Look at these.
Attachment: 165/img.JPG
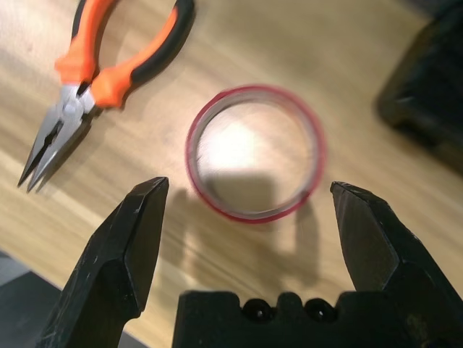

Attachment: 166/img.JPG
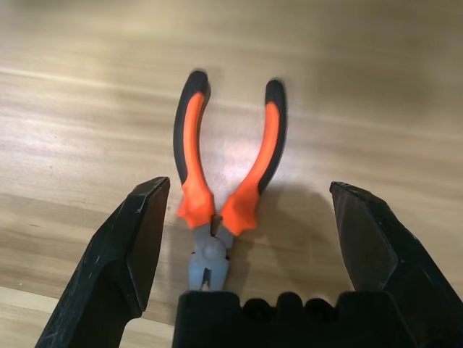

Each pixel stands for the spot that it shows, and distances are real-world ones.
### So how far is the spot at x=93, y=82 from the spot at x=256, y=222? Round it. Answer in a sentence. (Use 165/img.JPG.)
My estimate is 0.14 metres.

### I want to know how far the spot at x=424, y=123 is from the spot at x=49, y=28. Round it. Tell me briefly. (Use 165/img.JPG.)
Around 0.25 metres.

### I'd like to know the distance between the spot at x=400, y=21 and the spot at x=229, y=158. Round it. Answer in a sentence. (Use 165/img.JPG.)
My estimate is 0.15 metres.

